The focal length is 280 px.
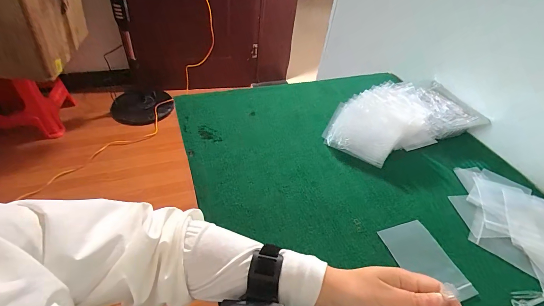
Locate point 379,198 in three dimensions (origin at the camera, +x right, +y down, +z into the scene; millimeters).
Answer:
(185, 77, 482)

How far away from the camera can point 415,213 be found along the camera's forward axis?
0.47 metres

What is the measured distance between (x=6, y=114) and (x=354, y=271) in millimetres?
1721

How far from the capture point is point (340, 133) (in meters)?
0.56

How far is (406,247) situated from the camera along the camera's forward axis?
0.42 meters

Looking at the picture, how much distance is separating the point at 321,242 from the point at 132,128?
1476 millimetres

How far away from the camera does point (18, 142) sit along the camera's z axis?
54.41 inches

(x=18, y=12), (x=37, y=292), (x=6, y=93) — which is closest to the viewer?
(x=37, y=292)

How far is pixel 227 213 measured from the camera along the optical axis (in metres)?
0.43

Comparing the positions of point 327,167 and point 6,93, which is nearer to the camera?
point 327,167

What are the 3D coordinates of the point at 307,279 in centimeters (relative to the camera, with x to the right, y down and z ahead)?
(3.9, 13.9, 30.7)

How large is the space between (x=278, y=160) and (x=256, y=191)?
3.35 inches

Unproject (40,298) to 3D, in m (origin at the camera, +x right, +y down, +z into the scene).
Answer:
(-0.167, 0.104, 0.202)

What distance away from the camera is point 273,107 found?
0.62 metres

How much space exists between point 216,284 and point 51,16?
135.7 cm

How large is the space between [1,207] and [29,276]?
0.257 feet

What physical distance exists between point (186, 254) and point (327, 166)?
0.30 m

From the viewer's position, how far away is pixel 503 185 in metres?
0.51

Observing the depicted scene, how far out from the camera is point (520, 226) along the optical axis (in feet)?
1.48

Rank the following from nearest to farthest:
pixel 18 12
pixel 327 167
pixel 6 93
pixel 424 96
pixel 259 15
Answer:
pixel 327 167
pixel 424 96
pixel 18 12
pixel 6 93
pixel 259 15

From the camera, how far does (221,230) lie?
0.36 m

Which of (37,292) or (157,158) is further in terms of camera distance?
(157,158)

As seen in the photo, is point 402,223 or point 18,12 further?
point 18,12
